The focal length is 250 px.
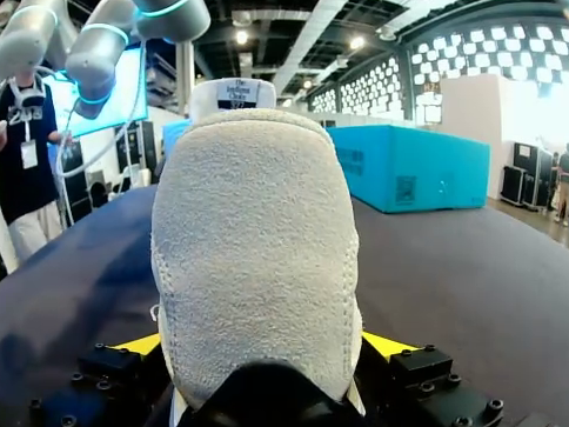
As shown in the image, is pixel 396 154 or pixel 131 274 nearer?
pixel 131 274

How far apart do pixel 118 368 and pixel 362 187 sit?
0.449 metres

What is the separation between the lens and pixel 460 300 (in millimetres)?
161

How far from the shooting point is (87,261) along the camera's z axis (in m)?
0.252

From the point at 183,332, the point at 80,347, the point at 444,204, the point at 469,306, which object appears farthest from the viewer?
the point at 444,204

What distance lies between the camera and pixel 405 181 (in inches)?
14.40

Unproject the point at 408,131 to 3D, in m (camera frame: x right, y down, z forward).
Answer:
(0.194, -0.134, 0.340)

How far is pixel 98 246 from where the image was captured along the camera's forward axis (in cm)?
30.1

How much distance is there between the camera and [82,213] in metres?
2.122

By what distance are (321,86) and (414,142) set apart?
7854 millimetres

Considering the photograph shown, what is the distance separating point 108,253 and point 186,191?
30.3 cm

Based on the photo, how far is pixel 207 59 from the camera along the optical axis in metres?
5.857

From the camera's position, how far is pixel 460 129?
13.401 feet

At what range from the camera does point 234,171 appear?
67 mm

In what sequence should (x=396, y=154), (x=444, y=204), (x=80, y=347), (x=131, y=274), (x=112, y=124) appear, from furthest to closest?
1. (x=112, y=124)
2. (x=444, y=204)
3. (x=396, y=154)
4. (x=131, y=274)
5. (x=80, y=347)

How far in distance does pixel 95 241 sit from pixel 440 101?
6.284 metres

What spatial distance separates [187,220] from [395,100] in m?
7.076

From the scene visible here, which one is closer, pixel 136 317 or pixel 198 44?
pixel 136 317

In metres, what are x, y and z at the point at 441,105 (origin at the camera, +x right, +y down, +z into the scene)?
(3.585, -2.582, 4.452)

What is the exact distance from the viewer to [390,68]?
5535mm

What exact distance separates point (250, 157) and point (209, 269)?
33 mm

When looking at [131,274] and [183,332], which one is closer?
[183,332]

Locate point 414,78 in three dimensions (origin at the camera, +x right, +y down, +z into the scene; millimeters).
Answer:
(3325, -3545, 5018)
